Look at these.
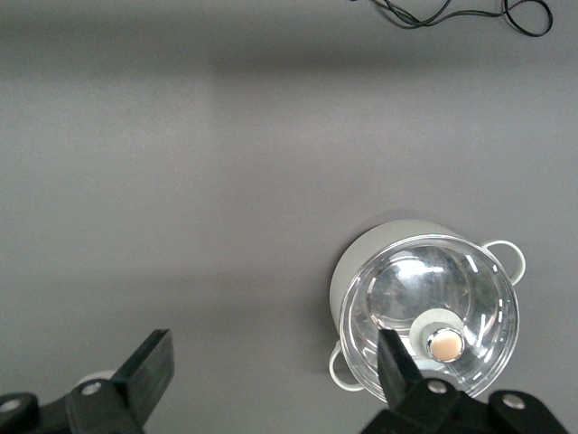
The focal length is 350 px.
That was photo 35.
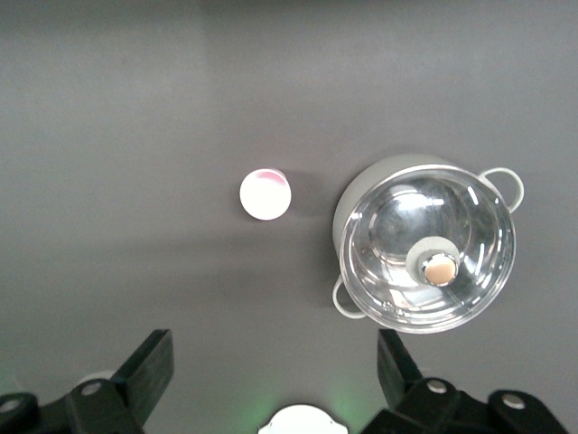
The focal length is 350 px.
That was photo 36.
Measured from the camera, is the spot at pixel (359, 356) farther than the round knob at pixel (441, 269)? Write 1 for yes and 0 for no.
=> 1
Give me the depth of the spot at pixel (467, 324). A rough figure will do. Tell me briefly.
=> About 65 cm from the camera.
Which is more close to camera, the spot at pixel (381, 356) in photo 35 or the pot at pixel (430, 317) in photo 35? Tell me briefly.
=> Going with the spot at pixel (381, 356) in photo 35.
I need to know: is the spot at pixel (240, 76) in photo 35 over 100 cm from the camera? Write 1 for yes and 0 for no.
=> 0
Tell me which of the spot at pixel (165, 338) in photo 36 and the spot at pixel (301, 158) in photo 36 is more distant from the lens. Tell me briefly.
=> The spot at pixel (301, 158) in photo 36 is further away.
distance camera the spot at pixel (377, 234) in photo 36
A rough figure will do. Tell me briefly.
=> It's 57 cm away.
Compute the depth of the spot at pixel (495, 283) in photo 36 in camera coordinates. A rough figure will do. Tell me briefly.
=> Somewhere near 50 cm.
